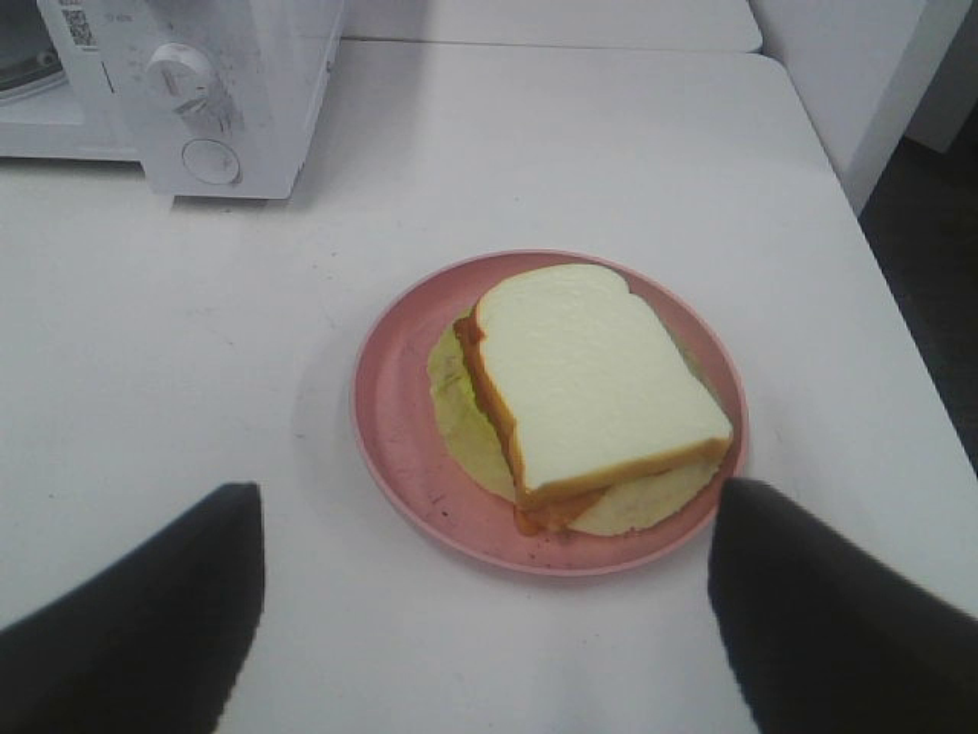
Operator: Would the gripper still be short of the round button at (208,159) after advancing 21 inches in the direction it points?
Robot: No.
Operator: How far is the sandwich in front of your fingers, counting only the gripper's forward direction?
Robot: Approximately 9.0 inches.
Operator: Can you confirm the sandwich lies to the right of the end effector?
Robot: Yes.
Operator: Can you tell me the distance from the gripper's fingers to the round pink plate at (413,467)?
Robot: Approximately 11.1 inches.
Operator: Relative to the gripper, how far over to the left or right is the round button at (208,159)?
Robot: Left by 6.7 inches.
